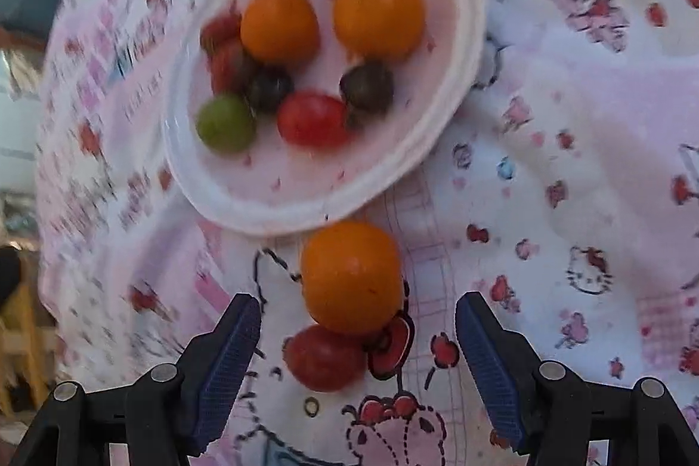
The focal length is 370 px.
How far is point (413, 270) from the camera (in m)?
0.147
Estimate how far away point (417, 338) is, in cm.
13.9
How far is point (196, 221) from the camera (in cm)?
20.9
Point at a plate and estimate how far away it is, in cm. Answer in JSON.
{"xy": [274, 189], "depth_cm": 18.2}
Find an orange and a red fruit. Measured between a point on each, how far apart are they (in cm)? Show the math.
Orange: at (350, 265), depth ≈ 12.7 cm
Red fruit: at (327, 361), depth ≈ 13.7 cm
Gap in the image plane ≈ 4.3 cm
Depth gap = 13.7 - 12.7 = 1.0 cm
Straight-line distance = √(gap in the image plane² + depth gap²) = √(4.3² + 1.0²) = 4.4 cm
